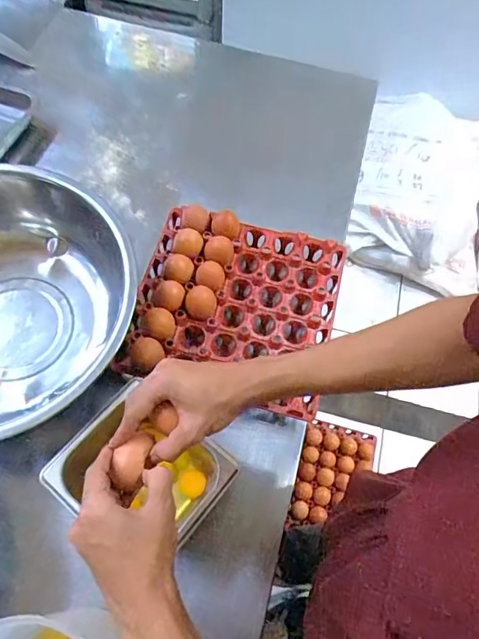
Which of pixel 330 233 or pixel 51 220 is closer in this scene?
pixel 51 220

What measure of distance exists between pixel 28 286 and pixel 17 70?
18.92 inches

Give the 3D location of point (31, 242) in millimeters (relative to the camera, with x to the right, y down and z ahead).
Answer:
(-306, -114, 700)

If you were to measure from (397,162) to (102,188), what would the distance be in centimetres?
114.7

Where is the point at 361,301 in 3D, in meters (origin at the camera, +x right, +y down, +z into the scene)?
(0.423, -0.064, 1.660)

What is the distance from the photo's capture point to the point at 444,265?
5.115 ft

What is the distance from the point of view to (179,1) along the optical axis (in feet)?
5.770

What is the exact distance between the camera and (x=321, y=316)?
723mm

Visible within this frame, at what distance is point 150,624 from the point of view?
0.348 m

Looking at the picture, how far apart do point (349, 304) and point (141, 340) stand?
114.3 cm

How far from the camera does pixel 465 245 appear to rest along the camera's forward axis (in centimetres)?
158.3

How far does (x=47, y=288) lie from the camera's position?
0.715 meters

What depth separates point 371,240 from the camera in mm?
1599

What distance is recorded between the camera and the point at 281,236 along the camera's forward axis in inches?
29.55

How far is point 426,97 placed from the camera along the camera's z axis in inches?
66.02

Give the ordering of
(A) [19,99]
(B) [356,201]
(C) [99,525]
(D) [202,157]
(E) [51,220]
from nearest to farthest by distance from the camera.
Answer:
(C) [99,525] < (E) [51,220] < (A) [19,99] < (D) [202,157] < (B) [356,201]

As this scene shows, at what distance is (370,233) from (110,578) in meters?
1.418

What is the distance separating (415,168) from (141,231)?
3.829 ft

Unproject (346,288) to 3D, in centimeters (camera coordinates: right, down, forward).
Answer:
(37.1, -10.8, 165.9)

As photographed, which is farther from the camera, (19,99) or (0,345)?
(19,99)

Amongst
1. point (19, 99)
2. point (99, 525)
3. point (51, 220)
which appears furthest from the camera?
point (19, 99)

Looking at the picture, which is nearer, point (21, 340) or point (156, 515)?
point (156, 515)

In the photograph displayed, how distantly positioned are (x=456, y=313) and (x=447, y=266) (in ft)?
4.214
